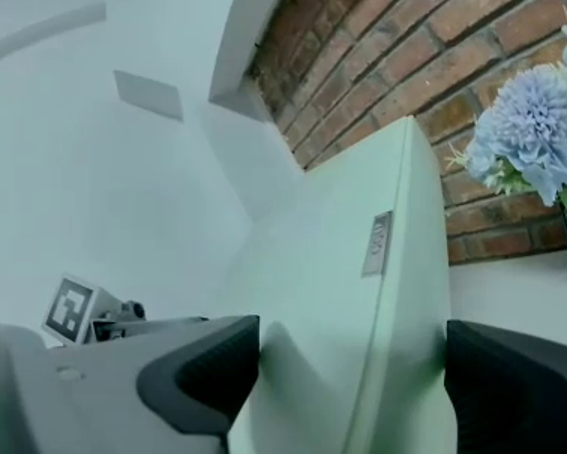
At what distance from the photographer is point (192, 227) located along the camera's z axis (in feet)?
2.201

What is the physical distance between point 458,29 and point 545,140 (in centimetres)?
24.8

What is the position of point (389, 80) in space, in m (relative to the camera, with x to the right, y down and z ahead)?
(0.164, -0.248, 0.306)

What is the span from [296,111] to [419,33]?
1.154 ft

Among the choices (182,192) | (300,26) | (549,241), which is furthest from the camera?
(182,192)

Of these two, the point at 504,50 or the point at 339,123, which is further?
the point at 339,123

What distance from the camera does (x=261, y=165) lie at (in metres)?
0.619

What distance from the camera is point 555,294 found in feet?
0.486

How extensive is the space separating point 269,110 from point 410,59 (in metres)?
0.449

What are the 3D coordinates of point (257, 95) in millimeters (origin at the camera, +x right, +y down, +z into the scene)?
(-94, -388, 633)

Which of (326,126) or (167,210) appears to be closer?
(326,126)

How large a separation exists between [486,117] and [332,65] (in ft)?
1.197

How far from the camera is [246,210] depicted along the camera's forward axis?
588mm

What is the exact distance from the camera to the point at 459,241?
1.093ft

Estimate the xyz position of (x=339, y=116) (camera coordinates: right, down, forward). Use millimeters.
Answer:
(109, -233, 433)

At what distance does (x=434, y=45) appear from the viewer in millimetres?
218

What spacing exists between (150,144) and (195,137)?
0.506 feet

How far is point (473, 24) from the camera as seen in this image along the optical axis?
15.9 cm

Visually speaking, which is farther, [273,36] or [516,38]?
[273,36]

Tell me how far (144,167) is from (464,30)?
2.634ft

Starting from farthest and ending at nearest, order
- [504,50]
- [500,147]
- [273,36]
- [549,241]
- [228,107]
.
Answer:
[228,107]
[273,36]
[549,241]
[504,50]
[500,147]

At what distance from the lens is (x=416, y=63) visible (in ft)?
0.834

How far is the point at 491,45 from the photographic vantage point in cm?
15.6
